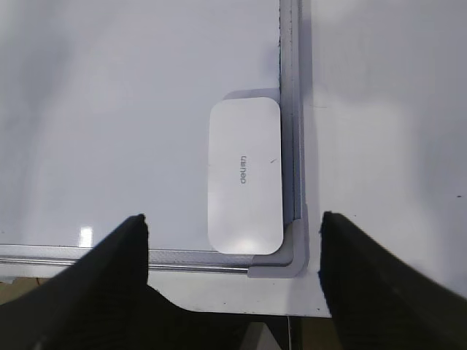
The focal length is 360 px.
### Please say distance from gripper finger tip until the blackboard at pixel (109, 94). Roughly is fine.
298 mm

### Does the eraser at pixel (245, 175) appear on the left or right relative to the tool tip?
right

### Let me know the depth of the eraser at pixel (245, 175). Roughly is fine.
290 mm

